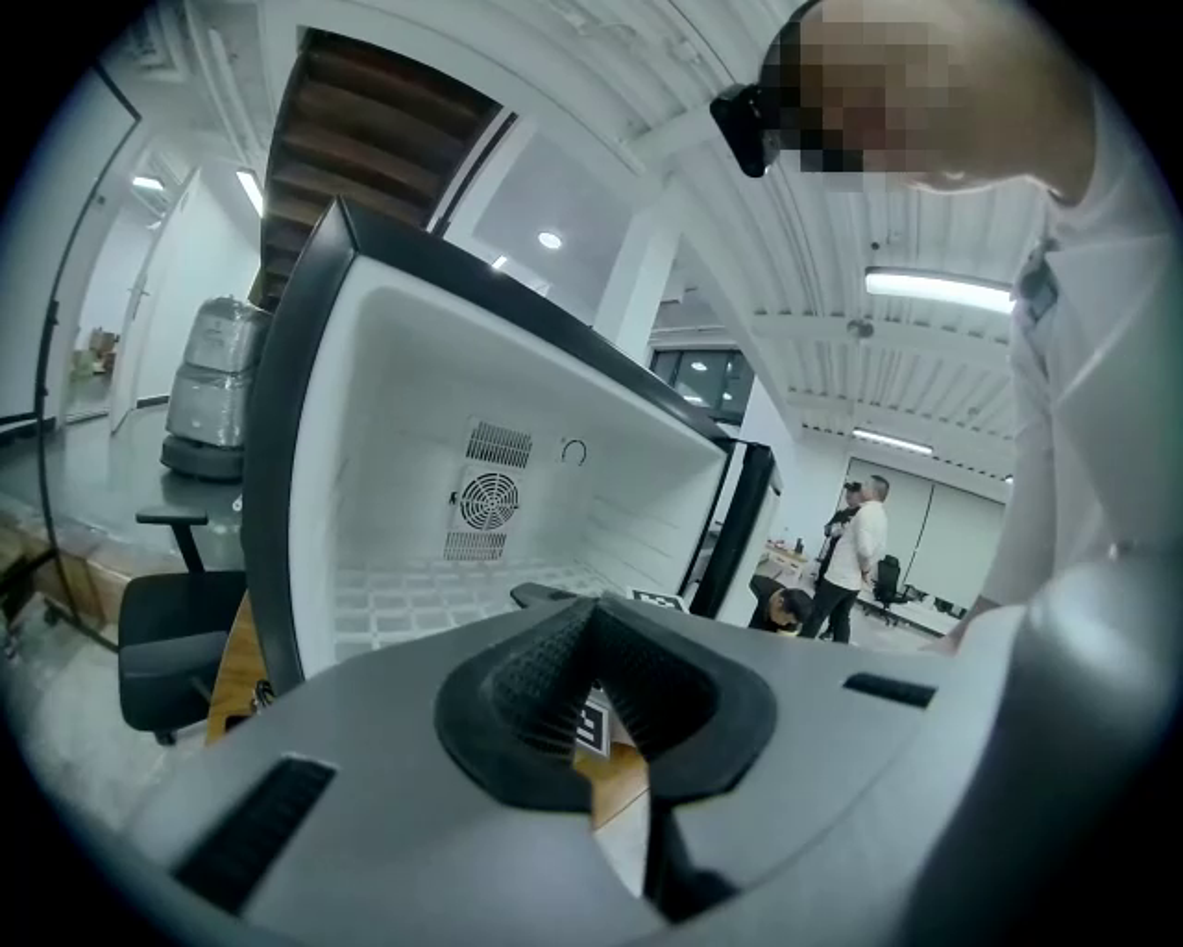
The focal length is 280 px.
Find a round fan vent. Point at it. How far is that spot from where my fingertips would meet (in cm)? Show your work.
Where the fingertips would meet: at (611, 597), depth ≈ 11.0 cm
Round fan vent: at (490, 494), depth ≈ 36.5 cm
Ahead = object depth − fingertip depth = 36.5 − 11.0 = 25.5 cm
Right of the fingertips ≈ -14.6 cm
Down from the fingertips ≈ -1.9 cm
Distance = √(ahead² + right² + down²) = √(25.5² + (-14.6)² + (-1.9)²) = 29.4 cm
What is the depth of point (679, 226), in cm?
138.4
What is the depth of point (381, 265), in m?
0.082
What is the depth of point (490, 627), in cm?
7.9
